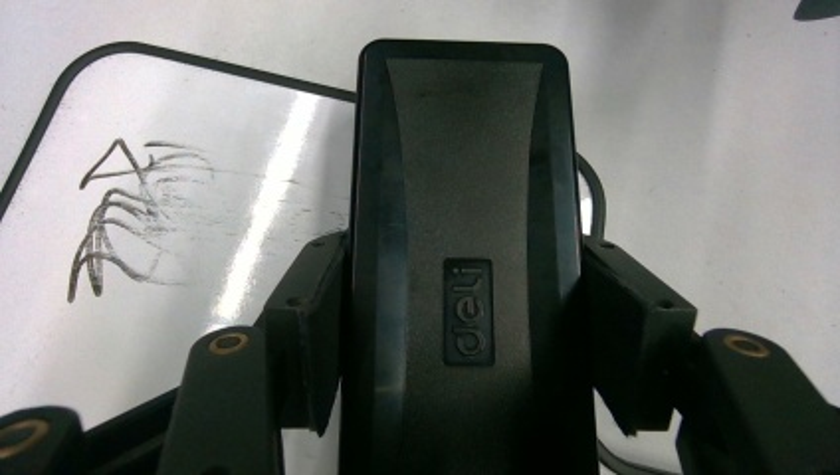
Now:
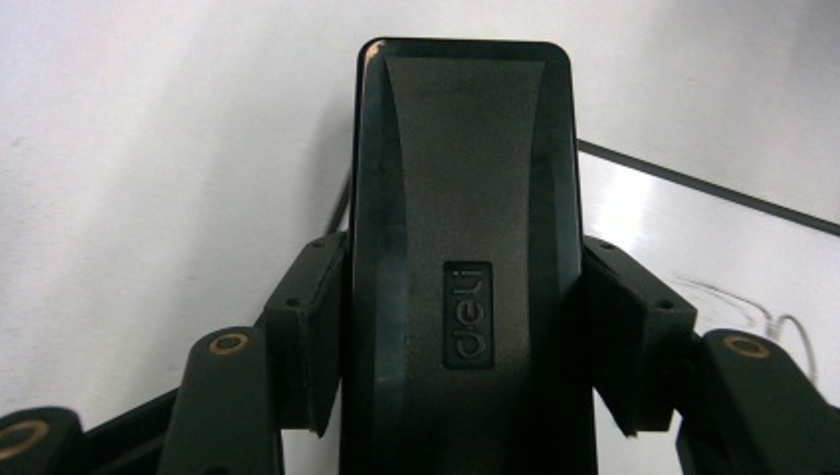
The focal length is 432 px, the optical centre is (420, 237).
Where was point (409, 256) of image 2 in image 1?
moved
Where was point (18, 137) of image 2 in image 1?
out of view
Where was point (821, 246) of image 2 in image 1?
hidden
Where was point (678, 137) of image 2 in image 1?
hidden
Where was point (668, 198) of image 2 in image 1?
hidden
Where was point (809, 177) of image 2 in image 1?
hidden
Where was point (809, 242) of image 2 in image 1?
hidden
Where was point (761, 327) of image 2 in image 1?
hidden
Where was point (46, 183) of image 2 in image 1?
out of view
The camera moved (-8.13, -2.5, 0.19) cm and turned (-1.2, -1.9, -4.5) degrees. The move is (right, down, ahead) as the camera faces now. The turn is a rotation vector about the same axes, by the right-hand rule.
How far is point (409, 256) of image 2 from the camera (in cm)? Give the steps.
Same point in image 1: it moved, so can't triangulate
Depth by eye ≈ 8.0 cm
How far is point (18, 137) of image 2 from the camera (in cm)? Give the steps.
Same point in image 1: out of view, so can't triangulate
Depth by eye ≈ 12.7 cm
